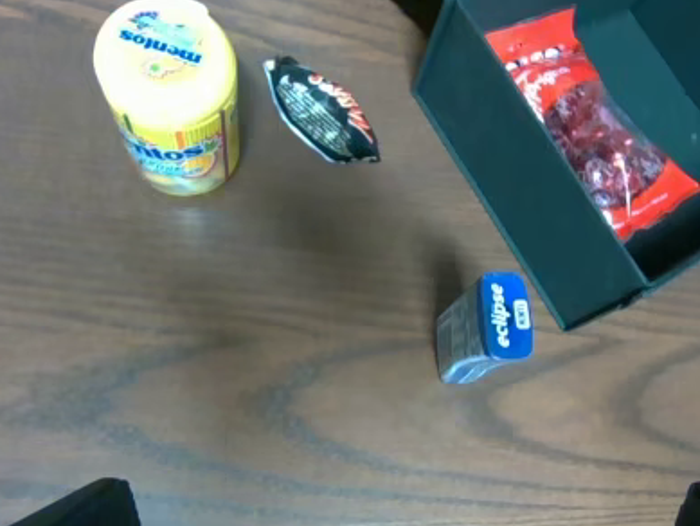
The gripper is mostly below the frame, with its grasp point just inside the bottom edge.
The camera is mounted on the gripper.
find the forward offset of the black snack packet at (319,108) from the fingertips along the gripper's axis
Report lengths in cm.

27.7

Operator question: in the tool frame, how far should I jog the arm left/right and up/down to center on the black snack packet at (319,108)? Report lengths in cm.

left: 4.7 and up: 2.6

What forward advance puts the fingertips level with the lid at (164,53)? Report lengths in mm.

186

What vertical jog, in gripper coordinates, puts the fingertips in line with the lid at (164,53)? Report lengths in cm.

up: 6.0

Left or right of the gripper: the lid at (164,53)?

left

